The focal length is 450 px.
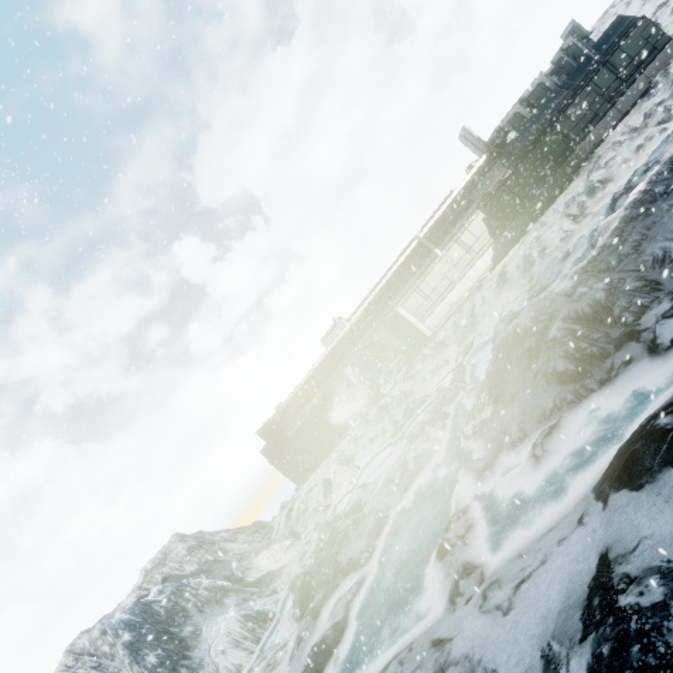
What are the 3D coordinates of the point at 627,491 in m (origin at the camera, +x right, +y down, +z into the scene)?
(4.14, 2.23, 6.40)

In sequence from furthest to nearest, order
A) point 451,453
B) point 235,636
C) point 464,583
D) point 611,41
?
point 611,41 → point 235,636 → point 451,453 → point 464,583

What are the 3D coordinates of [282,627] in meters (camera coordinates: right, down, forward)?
(-2.01, 10.81, 15.81)

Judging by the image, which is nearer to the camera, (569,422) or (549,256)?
(569,422)

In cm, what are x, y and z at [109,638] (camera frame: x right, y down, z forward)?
(-1199, 1598, 2217)

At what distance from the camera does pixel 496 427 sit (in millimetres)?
12421

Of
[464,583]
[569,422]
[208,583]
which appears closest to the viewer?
[464,583]

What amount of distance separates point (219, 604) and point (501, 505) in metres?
17.3

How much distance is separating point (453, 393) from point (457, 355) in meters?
4.91

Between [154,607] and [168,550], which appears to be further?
[168,550]

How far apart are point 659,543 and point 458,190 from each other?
27282 millimetres

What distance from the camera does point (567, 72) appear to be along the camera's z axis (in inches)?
1108

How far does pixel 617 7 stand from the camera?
46.1 metres

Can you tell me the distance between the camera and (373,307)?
30761 mm

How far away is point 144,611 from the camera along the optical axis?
21.8m

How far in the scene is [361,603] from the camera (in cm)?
1212

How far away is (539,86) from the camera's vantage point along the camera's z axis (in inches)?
1065

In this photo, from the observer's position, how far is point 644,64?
24.4 m

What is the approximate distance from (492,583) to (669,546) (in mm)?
3438

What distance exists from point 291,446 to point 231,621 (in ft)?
46.2

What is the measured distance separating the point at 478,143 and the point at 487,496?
90.9ft

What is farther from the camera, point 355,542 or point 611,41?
point 611,41

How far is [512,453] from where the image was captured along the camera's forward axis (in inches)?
433
